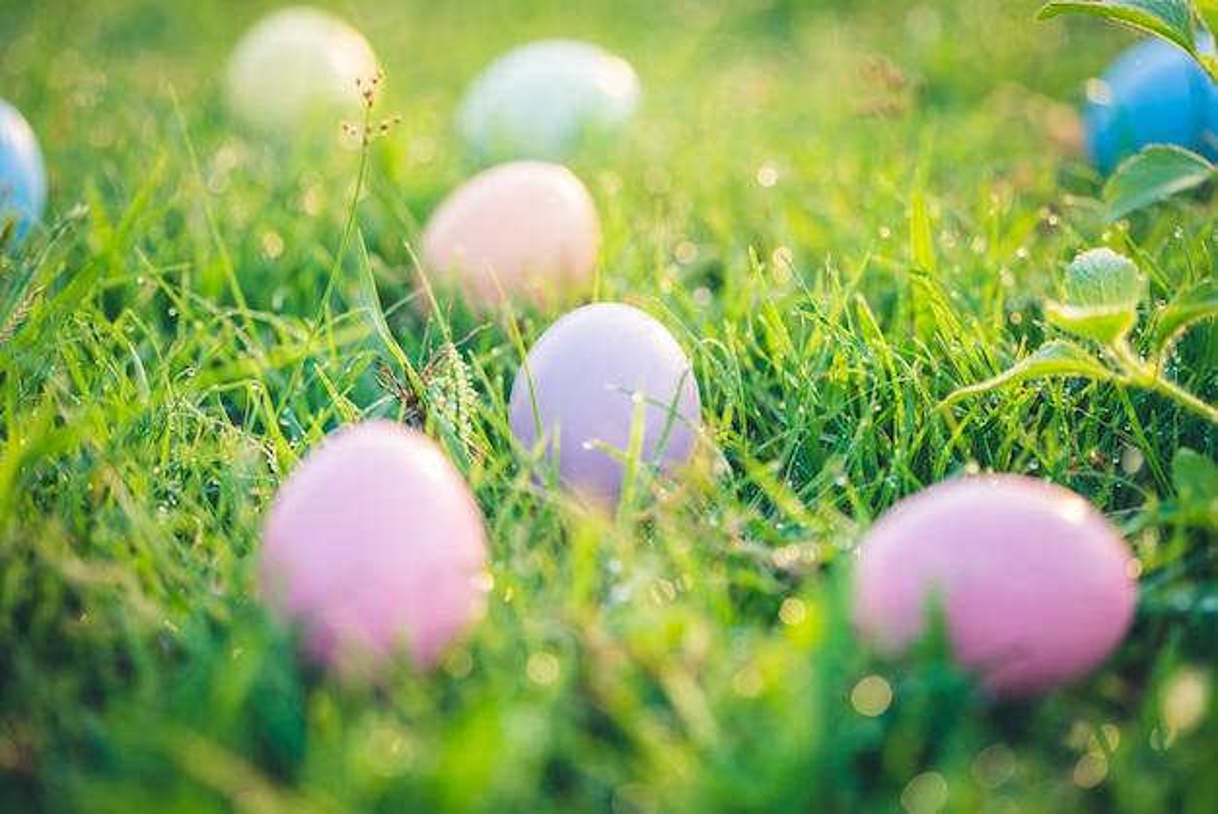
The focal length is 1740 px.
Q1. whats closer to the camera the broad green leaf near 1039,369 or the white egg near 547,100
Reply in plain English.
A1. Depth-wise, of the broad green leaf near 1039,369 and the white egg near 547,100, the nearer is the broad green leaf.

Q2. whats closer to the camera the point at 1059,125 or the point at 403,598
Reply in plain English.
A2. Depth-wise, of the point at 1059,125 and the point at 403,598, the nearer is the point at 403,598.

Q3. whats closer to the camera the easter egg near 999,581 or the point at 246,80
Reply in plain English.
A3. Depth-wise, of the easter egg near 999,581 and the point at 246,80, the nearer is the easter egg near 999,581.

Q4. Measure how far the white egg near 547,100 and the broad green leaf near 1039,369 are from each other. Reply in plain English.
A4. The direct distance between the white egg near 547,100 and the broad green leaf near 1039,369 works out to 27.1 cm.

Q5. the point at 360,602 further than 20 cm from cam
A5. yes

